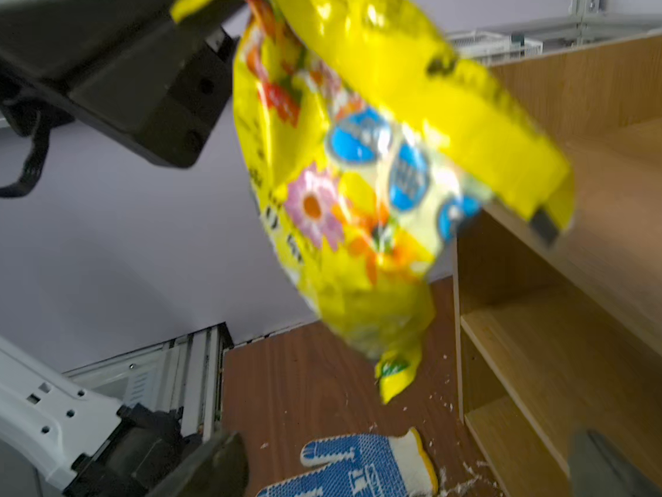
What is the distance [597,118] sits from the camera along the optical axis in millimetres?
323

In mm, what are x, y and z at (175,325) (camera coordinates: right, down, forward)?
(-263, 124, 754)

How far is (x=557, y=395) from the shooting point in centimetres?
30.7

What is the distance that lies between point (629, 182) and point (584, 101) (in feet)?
0.30

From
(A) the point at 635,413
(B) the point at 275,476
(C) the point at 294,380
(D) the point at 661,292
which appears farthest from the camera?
(C) the point at 294,380

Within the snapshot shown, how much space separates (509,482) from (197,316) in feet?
1.83

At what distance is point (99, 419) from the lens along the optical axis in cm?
40.8

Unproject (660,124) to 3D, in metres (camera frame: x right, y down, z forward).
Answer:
(0.317, -0.112, 0.327)

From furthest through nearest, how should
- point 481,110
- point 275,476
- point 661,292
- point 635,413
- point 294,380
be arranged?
point 294,380 > point 275,476 > point 635,413 > point 661,292 > point 481,110

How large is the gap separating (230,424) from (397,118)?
58.1 centimetres

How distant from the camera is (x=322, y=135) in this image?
77 millimetres

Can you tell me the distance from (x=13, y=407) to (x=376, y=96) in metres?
0.45

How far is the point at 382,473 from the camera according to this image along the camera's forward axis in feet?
1.50

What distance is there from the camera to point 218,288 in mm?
731

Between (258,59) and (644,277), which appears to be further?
(644,277)

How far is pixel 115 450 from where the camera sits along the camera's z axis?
0.40 m

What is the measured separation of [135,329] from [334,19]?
2.524 ft

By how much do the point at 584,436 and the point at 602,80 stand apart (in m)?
0.34

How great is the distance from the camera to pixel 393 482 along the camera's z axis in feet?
1.46

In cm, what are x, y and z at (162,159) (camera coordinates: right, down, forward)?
(-5.7, -2.9, 15.0)

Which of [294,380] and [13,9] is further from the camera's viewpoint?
[294,380]

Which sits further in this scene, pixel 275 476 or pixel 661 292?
pixel 275 476

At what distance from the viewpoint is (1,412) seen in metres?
0.39
